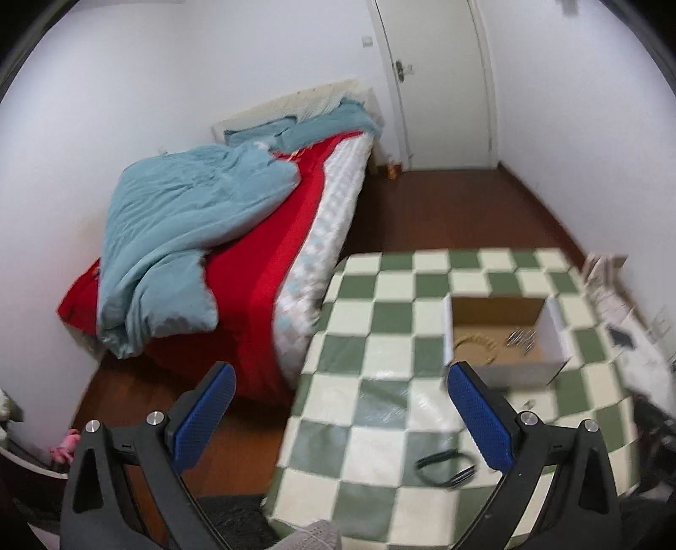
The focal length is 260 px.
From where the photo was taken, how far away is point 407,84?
161.1 centimetres

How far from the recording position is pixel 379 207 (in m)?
1.734

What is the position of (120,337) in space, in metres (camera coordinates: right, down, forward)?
(-0.583, 0.133, 0.493)

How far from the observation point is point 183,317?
1.464ft

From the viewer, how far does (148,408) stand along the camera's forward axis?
2.803 feet

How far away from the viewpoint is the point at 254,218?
2.316ft

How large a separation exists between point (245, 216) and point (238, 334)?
352 millimetres

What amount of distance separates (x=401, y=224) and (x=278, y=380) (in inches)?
48.63

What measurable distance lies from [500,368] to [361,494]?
0.234m

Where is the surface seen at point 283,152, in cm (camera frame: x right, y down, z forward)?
(-42.2, -99.5, 170.6)

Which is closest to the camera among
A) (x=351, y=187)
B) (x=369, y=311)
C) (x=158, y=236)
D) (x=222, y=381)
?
(x=222, y=381)

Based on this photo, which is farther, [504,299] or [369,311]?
[369,311]

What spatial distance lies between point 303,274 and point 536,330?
483 mm

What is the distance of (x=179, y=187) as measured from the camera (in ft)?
2.544

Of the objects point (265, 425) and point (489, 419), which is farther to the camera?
point (265, 425)

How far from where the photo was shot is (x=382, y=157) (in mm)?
2132

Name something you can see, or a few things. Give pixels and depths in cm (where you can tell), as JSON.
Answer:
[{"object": "black ring-shaped band", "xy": [445, 463]}, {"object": "bed", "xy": [237, 220], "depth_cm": 66.5}, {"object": "open cardboard box", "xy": [524, 374], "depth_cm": 26.7}, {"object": "silver chain", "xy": [522, 338]}, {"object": "gold chain bracelet", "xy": [475, 345]}, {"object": "green-and-white checkered table", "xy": [380, 296], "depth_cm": 49.1}]

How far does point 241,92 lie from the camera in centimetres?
179.2
